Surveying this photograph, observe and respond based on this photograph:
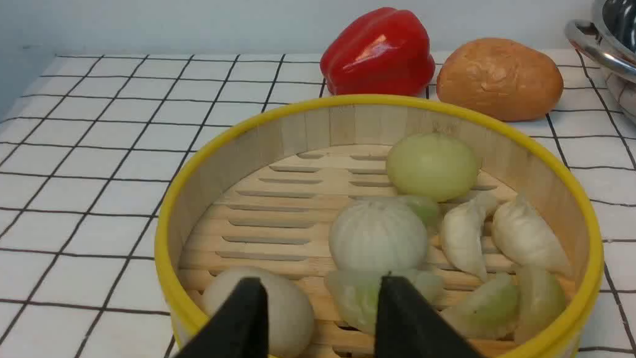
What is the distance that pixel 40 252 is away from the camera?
1.171 ft

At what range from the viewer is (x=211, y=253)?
0.333 meters

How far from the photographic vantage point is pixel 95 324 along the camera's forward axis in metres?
0.310

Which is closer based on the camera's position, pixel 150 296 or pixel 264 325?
pixel 264 325

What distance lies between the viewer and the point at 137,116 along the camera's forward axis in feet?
1.596

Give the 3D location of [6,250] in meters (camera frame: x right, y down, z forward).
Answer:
(-0.202, 0.047, 0.361)

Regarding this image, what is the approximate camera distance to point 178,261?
1.055ft

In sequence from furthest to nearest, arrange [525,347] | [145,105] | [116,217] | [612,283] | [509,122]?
[145,105] > [509,122] > [116,217] > [612,283] > [525,347]

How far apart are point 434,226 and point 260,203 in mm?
114

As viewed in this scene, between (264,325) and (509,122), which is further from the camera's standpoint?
(509,122)

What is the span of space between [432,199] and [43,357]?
23.8cm

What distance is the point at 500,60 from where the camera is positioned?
0.414 meters

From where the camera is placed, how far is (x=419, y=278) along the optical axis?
290 mm

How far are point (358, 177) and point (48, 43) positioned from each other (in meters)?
0.406

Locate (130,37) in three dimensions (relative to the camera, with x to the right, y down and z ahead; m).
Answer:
(-0.196, -0.149, 0.582)

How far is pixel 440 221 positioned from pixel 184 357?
0.276 metres

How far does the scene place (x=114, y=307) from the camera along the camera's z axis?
1.047ft

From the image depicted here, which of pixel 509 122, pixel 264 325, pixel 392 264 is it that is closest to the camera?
pixel 264 325

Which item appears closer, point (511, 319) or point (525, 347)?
point (525, 347)

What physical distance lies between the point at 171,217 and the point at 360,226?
103 mm

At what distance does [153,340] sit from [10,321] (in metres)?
0.086

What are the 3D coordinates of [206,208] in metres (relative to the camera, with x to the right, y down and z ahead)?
(-0.072, 0.019, 0.359)

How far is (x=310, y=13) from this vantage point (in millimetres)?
547
